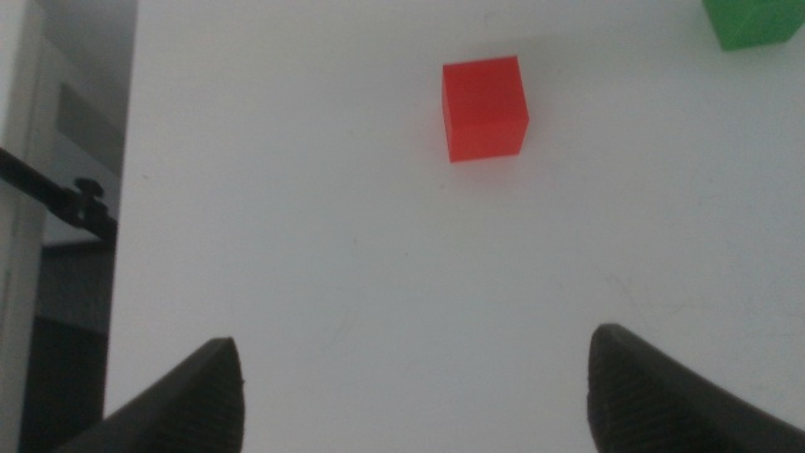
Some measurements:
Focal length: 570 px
How far forward must the end effector still travel before its fingertips come level with the green cube at x=752, y=23? Answer: About 31.1 cm.
which direction should the robot hand go, and how much, to face the green cube at x=752, y=23 straight on Answer: Right: 23.7 cm; up: 5.6 cm.
